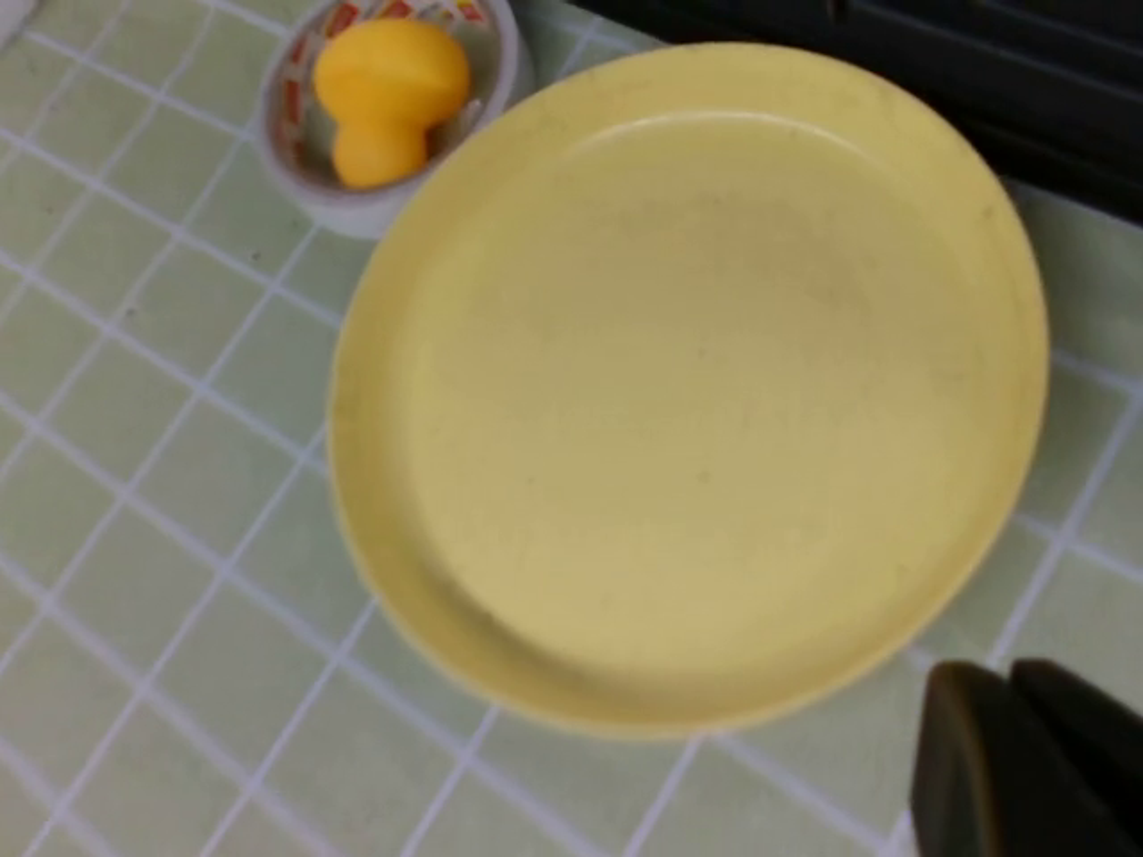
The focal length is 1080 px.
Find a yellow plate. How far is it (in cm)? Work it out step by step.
Location: (692, 370)
Edge pixels: (330, 446), (1043, 331)
Apparent size = √((1043 − 330)² + (446 − 331)²) = 722 px
Physical size ≈ 18.9 cm
Depth = focal length × physical size / apparent size = 1080 × 18.9 / 722 = 28.3 cm
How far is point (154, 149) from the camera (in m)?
0.39
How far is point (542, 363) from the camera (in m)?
0.31
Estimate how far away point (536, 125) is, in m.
0.33
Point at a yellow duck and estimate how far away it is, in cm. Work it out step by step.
Location: (390, 79)
Edge pixels: (332, 114), (468, 79)
Apparent size = √((468 − 332)² + (114 − 79)²) = 140 px
Physical size ≈ 4.5 cm
Depth = focal length × physical size / apparent size = 1080 × 4.5 / 140 = 34.7 cm
